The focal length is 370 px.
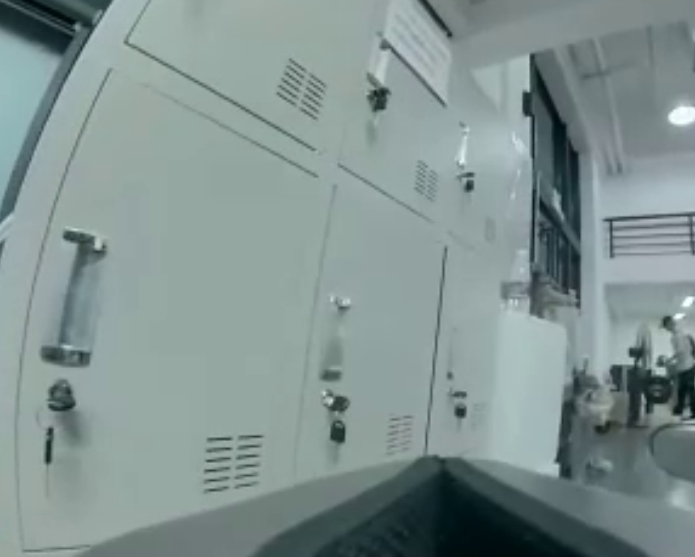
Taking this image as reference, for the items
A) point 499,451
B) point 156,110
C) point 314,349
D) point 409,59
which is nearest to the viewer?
point 156,110

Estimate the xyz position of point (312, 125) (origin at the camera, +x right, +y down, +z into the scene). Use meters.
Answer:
(-0.051, -0.199, 0.470)

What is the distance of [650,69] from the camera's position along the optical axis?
3.75 m

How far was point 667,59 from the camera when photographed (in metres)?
3.49

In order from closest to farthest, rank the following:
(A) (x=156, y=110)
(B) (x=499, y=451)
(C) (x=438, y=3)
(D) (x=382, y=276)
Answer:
(A) (x=156, y=110) < (D) (x=382, y=276) < (B) (x=499, y=451) < (C) (x=438, y=3)

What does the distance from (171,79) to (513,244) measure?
1.04 metres

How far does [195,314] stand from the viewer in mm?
364

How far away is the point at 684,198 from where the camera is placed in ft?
14.97

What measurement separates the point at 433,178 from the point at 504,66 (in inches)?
84.99

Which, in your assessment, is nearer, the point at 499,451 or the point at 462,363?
the point at 462,363

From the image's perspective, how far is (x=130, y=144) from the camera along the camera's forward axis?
0.32 meters

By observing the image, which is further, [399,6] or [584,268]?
[584,268]

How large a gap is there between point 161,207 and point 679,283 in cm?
692.9

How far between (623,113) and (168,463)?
6.99m

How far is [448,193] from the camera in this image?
70.6cm

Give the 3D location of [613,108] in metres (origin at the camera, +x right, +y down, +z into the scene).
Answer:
(3.983, -2.716, 4.407)

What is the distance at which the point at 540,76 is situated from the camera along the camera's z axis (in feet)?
13.34

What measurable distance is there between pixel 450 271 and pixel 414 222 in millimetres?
148

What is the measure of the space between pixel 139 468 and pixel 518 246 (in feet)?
3.77

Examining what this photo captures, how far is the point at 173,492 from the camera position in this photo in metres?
0.33

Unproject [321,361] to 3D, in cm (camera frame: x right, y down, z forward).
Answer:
(-3.4, 10.5, 47.1)

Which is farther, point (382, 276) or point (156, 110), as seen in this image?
point (382, 276)

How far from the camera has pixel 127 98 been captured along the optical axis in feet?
1.03
